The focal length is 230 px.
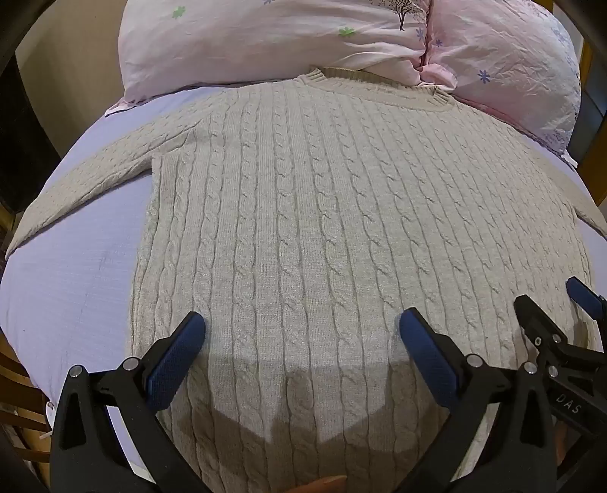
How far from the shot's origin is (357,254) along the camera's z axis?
5.08 inches

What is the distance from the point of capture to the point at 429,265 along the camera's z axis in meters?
0.124

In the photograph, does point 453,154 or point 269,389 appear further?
point 453,154

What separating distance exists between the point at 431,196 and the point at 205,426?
20.3cm

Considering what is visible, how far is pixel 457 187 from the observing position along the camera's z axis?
15.6 cm

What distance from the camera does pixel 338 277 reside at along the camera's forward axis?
123 mm

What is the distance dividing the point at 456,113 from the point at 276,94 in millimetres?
237

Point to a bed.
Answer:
(76,288)

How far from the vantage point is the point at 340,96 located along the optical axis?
0.739ft

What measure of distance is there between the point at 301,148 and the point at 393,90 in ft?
0.640

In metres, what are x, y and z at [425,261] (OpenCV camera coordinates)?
(0.074, 0.007, 0.126)

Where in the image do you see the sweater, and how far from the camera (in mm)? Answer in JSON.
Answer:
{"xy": [323, 212], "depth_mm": 144}

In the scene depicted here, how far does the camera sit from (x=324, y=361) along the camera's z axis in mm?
102

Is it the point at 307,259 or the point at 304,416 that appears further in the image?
the point at 307,259

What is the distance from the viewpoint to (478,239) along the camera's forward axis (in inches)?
5.17

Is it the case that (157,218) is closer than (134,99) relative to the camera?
Yes

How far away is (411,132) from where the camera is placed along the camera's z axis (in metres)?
0.193

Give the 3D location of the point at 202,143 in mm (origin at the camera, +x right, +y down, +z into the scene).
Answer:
(-88, -94, 179)

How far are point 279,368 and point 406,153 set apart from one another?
0.188 m
